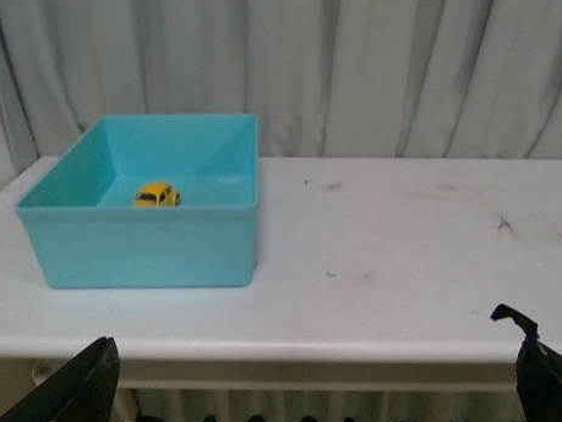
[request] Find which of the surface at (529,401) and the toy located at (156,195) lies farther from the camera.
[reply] toy located at (156,195)
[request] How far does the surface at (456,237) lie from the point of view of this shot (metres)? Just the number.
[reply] 0.623
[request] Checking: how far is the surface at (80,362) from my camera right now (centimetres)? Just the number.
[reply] 8.5
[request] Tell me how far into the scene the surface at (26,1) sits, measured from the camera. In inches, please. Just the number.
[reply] 26.3
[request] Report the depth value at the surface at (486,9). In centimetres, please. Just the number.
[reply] 71.0
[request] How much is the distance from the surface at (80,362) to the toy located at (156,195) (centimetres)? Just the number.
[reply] 55.6
